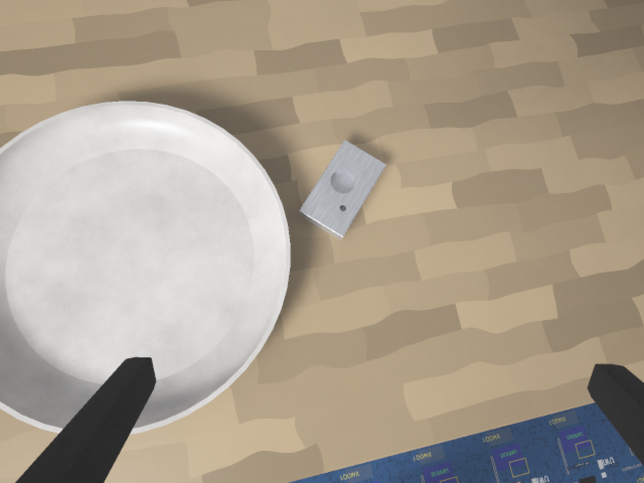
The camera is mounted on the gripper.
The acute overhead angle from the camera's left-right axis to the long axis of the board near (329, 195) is 59 degrees.
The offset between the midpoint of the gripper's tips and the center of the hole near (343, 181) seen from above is 13 centimeters.
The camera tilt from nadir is 13 degrees.
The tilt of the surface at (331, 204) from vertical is 90 degrees.
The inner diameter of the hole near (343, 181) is 2 centimeters.
